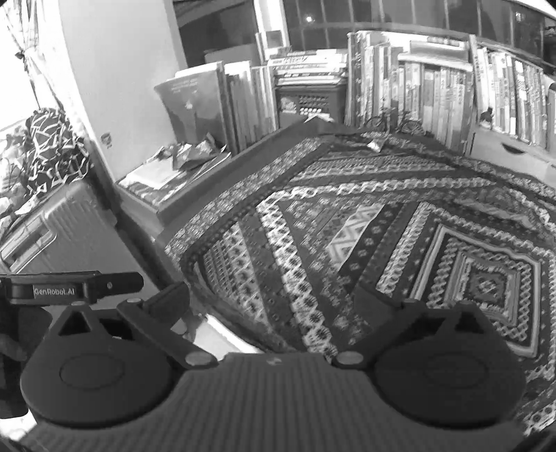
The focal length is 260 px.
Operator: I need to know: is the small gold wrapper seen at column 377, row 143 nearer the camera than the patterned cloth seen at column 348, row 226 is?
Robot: No.
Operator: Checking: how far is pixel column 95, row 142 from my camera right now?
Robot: Approximately 523 millimeters.
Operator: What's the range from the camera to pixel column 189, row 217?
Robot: Approximately 452 millimeters.
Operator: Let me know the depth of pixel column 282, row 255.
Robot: Approximately 382 millimeters.
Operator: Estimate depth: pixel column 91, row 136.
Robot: Approximately 514 millimeters.
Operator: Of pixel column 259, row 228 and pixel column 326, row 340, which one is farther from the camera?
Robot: Pixel column 259, row 228.
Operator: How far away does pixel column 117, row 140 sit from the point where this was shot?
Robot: Approximately 564 millimeters.
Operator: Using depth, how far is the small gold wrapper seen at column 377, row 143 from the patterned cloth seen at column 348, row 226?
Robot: Approximately 309 millimeters.
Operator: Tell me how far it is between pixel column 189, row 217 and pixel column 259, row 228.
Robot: Approximately 132 millimeters.
